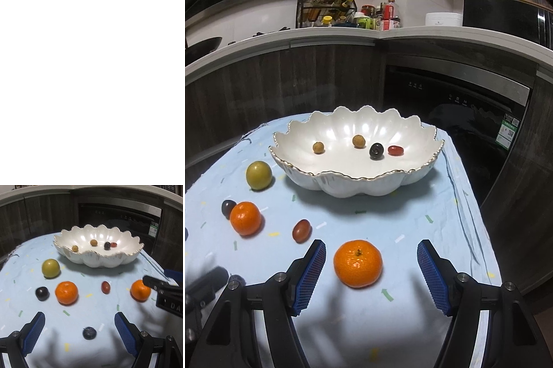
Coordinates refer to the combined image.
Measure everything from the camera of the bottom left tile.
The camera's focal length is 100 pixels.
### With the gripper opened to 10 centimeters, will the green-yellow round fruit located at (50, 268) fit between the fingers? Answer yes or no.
Yes

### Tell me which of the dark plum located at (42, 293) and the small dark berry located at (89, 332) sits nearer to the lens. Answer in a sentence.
Comparing how far the dark plum located at (42, 293) and the small dark berry located at (89, 332) are from the camera, the nearer is the small dark berry.

